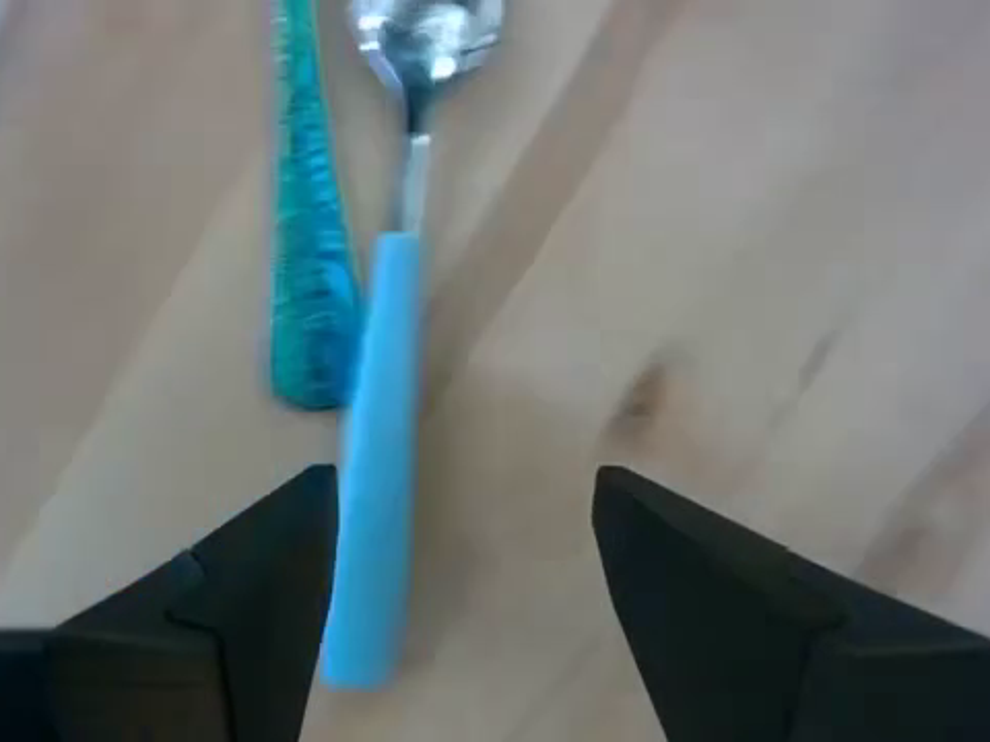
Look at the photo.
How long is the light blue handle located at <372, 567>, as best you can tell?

About 9.0 centimetres

